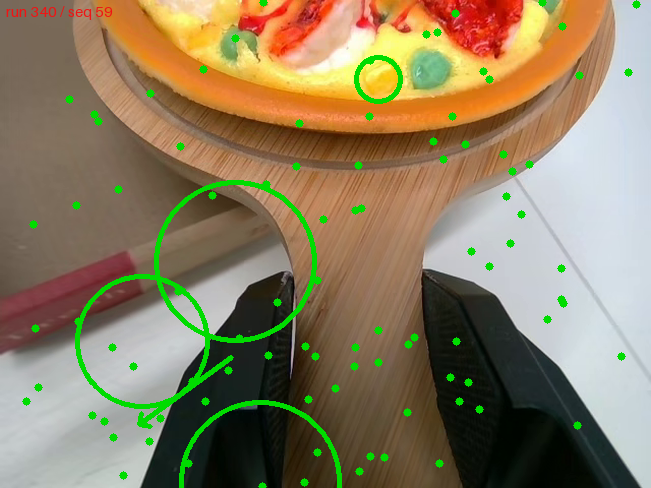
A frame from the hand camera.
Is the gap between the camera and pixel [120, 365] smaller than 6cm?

No

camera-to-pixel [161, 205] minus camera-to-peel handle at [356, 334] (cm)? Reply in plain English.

by 8.5cm

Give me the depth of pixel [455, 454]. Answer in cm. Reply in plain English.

I'd estimate 7.7cm.

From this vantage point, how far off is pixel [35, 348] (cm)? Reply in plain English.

14.1cm.

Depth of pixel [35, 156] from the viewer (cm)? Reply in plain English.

Around 16.7cm.

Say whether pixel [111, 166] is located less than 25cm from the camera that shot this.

Yes

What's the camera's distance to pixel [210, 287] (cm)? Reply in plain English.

Somewhere near 16.9cm.

